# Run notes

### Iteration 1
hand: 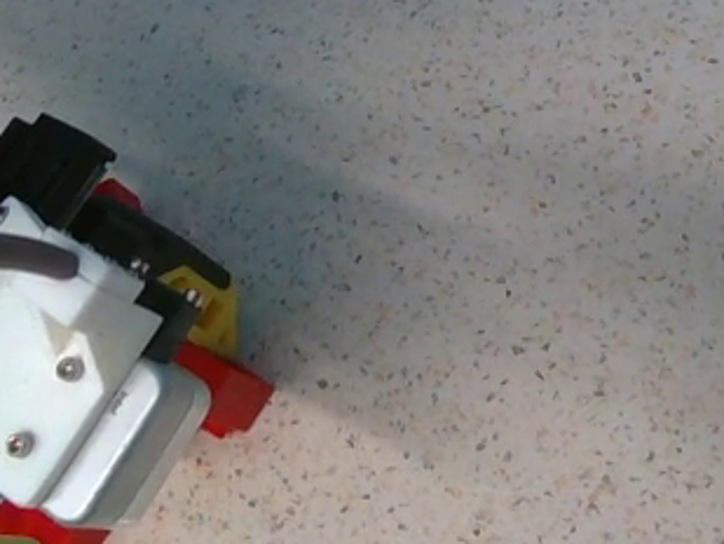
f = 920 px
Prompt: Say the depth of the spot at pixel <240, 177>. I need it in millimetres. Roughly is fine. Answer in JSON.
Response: {"value_mm": 380}

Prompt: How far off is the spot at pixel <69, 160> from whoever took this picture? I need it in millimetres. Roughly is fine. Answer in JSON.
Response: {"value_mm": 270}


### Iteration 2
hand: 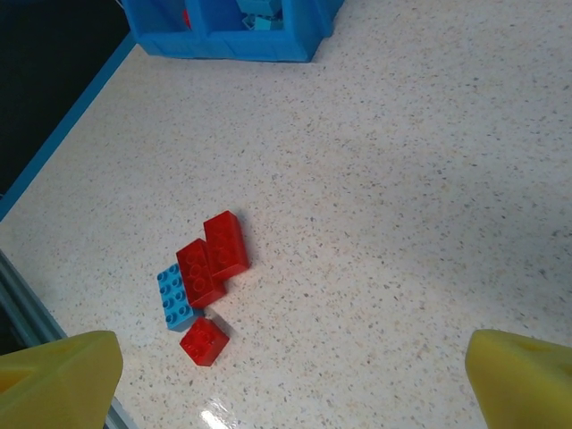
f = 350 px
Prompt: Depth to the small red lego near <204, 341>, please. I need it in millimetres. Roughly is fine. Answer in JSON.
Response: {"value_mm": 312}

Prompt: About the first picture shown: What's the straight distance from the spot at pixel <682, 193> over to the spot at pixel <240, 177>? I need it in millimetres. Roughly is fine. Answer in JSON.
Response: {"value_mm": 176}

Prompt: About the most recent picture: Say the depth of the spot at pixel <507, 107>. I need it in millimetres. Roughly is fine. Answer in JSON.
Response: {"value_mm": 309}

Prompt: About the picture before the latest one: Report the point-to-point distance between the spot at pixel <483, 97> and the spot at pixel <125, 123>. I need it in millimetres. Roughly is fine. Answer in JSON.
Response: {"value_mm": 160}

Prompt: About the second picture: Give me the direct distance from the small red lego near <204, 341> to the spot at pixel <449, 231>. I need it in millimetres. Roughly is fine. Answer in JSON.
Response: {"value_mm": 232}

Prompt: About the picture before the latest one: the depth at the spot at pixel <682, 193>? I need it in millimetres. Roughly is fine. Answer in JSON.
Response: {"value_mm": 309}

